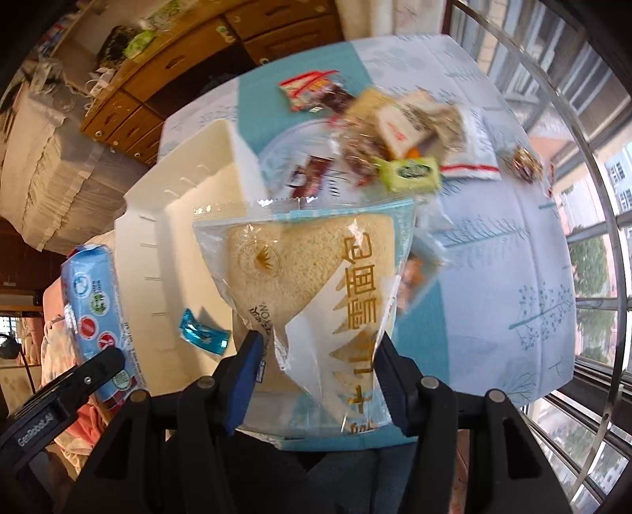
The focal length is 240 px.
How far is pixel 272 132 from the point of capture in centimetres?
31.5

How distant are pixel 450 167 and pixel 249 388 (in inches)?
10.96

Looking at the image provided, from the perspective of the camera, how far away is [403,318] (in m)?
0.26

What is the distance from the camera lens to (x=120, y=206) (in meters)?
1.14

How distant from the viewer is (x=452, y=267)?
247 mm

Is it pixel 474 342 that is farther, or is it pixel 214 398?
pixel 474 342

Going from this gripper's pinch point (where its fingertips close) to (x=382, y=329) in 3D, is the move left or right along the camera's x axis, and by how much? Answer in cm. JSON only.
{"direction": "right", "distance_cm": 3.0}

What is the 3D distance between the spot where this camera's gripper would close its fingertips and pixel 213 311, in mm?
239

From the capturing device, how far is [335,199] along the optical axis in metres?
0.28

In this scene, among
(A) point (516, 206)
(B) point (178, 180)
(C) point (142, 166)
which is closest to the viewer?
(A) point (516, 206)

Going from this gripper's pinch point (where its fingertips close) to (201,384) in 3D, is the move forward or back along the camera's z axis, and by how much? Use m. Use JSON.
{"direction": "back", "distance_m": 0.054}

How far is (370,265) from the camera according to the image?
0.11 metres

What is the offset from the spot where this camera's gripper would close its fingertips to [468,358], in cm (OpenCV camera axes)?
(17.9, 6.6, 10.4)

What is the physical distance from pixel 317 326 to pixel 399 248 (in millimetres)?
56

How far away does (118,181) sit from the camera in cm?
92.7

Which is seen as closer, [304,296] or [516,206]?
[304,296]

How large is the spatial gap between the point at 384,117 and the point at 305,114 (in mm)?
137

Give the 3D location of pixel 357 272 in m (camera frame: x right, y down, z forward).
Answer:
(0.019, 0.000, 0.112)

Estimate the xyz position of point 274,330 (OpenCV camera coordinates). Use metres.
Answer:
(-0.022, 0.030, 0.119)

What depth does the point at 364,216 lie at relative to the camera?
0.368ft

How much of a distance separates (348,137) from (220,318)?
0.29 m

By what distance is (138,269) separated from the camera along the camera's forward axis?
30.6 centimetres

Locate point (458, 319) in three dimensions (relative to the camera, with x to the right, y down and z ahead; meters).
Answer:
(0.163, 0.054, 0.241)

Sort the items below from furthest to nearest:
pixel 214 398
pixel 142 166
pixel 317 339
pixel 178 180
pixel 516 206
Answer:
1. pixel 142 166
2. pixel 178 180
3. pixel 516 206
4. pixel 317 339
5. pixel 214 398

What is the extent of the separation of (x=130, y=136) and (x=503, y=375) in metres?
1.49

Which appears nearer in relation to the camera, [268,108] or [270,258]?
[270,258]

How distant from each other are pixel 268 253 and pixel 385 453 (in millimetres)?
298
